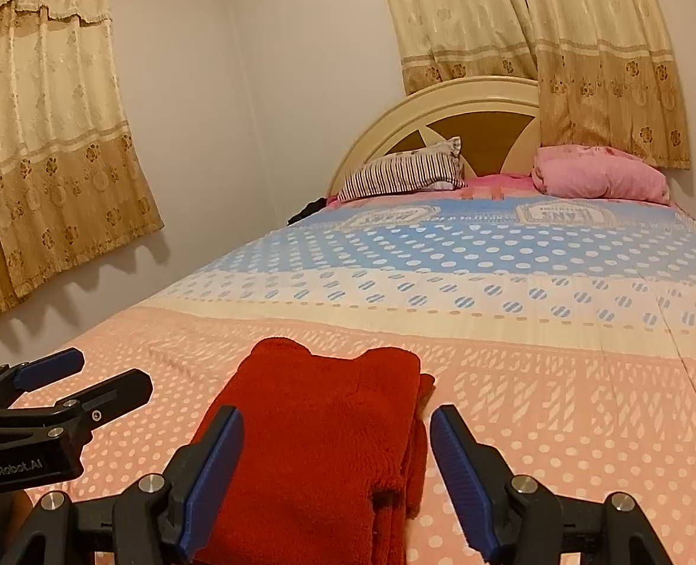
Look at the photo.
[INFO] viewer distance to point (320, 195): 227 cm.
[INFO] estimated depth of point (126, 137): 145 cm.
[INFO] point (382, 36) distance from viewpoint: 170 cm.
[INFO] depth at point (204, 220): 198 cm.
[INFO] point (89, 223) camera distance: 134 cm.
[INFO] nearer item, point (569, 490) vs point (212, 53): Point (569, 490).
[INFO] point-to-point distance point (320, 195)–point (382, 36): 108 cm.
